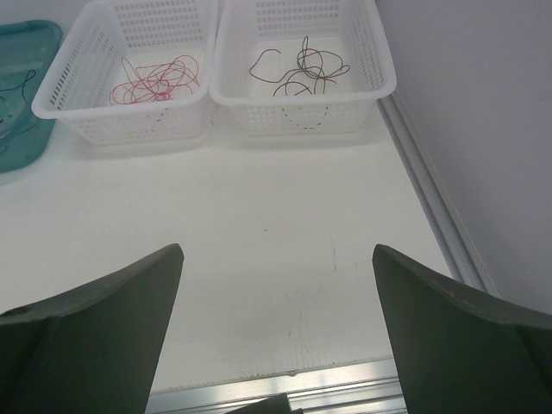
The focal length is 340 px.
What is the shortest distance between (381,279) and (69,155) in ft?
2.008

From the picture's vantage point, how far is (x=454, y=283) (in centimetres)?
9.4

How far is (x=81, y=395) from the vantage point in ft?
0.244

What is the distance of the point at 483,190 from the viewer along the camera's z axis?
43.7 centimetres

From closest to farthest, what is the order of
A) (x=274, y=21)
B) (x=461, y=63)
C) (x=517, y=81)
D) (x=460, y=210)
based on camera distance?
(x=517, y=81)
(x=461, y=63)
(x=460, y=210)
(x=274, y=21)

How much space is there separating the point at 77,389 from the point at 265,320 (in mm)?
342

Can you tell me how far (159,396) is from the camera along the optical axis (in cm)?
36.8

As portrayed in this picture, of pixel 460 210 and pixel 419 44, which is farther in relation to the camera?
pixel 419 44

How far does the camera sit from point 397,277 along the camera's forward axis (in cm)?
11.5

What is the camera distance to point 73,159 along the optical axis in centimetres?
57.2

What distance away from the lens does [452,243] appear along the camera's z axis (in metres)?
0.445

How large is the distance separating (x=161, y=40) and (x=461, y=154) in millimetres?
633

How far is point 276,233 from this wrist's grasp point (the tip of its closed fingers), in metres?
0.315

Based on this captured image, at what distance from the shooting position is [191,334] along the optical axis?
1.309 ft

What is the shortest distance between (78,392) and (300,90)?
0.607m

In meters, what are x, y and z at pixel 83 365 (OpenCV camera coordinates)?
(-0.042, 0.034, 0.073)

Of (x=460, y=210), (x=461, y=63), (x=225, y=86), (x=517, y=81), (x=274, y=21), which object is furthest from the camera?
(x=274, y=21)

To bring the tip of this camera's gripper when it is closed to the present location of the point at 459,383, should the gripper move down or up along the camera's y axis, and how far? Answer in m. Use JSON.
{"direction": "down", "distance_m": 0.022}

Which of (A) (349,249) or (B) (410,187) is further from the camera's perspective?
(B) (410,187)

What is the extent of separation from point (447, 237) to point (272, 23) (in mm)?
542

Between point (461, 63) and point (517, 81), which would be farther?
point (461, 63)

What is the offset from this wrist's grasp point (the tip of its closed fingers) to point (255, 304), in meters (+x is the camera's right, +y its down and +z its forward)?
(-0.025, 0.097, 0.263)

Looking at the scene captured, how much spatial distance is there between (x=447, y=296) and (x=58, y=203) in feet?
1.914

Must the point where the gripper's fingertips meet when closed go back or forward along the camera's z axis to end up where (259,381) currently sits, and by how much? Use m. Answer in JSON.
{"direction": "forward", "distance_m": 0.218}

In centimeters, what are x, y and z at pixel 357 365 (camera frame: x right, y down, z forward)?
(8.9, 17.0, 36.9)

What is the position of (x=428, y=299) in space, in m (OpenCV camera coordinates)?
(0.041, 0.024, 0.091)

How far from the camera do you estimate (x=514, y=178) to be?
0.381 meters
